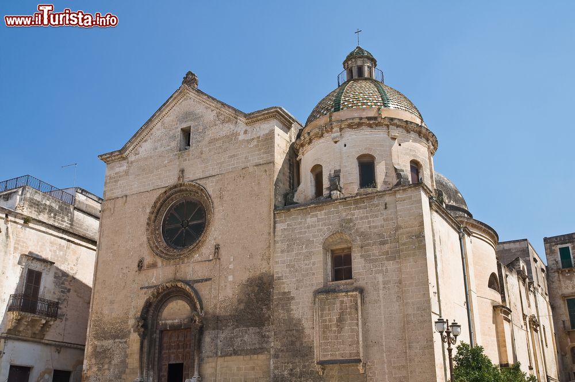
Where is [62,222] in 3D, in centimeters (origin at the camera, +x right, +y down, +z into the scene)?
(-984, 139, 2552)

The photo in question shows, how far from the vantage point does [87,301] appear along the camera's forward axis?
25438 mm

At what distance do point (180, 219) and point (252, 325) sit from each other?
551 cm

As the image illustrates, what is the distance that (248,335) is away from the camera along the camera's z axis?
60.6 ft

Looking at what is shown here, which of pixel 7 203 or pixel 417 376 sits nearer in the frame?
pixel 417 376

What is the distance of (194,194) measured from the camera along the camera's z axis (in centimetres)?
2188

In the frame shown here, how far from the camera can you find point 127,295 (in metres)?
21.5

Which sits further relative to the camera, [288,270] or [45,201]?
[45,201]

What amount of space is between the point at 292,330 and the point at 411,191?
5495 mm

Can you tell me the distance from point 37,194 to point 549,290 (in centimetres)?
2965

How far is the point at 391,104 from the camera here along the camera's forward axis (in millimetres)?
21422

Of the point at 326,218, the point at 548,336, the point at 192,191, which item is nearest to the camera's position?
the point at 326,218

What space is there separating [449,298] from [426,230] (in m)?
2.63

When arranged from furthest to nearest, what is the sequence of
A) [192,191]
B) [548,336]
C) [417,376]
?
[548,336], [192,191], [417,376]

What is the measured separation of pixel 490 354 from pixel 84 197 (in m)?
19.4

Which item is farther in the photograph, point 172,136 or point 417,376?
point 172,136

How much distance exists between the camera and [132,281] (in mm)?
21688

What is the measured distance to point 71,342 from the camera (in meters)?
24.1

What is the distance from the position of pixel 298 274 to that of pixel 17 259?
11.5 meters

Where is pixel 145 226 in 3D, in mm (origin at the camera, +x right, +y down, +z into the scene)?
(-5394, 1346, 22219)

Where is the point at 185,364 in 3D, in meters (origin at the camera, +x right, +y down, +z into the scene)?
(-3.43, 5.82, 19.61)

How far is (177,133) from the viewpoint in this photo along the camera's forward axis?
76.0 ft

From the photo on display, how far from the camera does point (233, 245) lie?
19906mm
